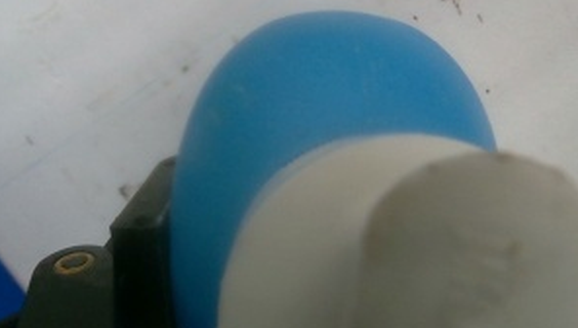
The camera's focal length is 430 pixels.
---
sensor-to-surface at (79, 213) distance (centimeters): 23
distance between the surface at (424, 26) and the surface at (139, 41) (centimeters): 16
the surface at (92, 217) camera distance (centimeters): 23
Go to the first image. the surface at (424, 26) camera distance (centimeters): 24
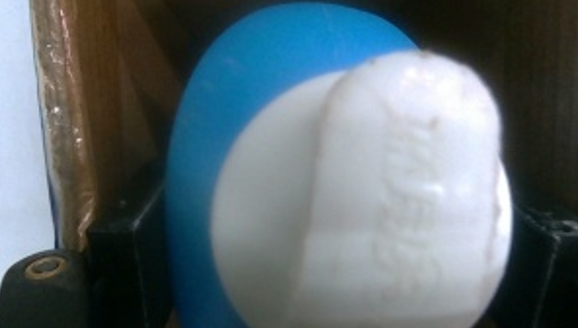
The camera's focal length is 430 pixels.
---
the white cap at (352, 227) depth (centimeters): 6
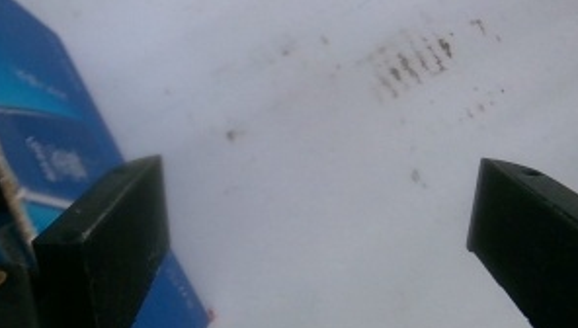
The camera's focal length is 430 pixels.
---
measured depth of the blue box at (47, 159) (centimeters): 19
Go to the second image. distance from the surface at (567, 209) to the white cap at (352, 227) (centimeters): 4
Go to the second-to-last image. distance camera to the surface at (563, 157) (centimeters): 8
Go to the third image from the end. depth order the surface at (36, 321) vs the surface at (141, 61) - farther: surface at (141, 61)
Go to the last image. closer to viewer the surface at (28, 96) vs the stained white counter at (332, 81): surface at (28, 96)
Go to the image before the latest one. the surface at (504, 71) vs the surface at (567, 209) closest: surface at (567, 209)
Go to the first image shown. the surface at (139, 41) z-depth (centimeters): 23
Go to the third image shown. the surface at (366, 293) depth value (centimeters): 32
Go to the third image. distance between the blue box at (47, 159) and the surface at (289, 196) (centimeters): 17
